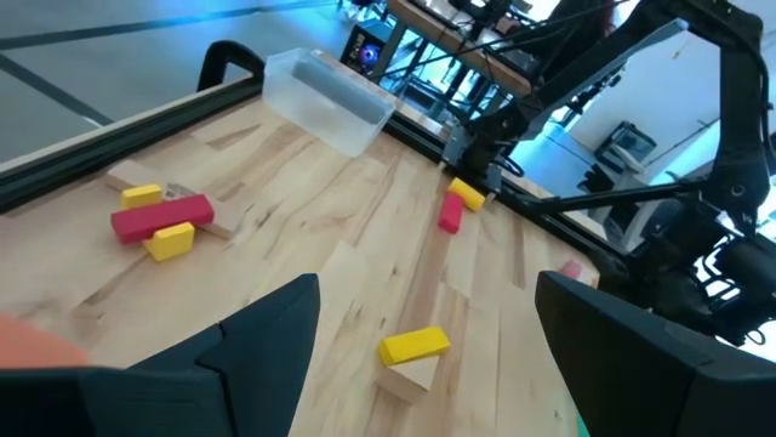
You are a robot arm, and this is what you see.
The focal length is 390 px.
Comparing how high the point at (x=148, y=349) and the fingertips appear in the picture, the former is lower.
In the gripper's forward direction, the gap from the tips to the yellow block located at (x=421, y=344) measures 9 inches.
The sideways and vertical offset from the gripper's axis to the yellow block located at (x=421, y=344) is 1 inch to the right and 7 inches down.
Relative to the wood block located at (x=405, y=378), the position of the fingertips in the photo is higher.
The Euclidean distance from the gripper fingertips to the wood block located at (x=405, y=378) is 10 inches.
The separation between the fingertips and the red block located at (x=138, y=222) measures 12 inches.
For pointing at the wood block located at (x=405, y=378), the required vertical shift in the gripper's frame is down.
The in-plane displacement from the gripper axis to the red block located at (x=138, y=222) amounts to 9 inches left and 2 inches down.
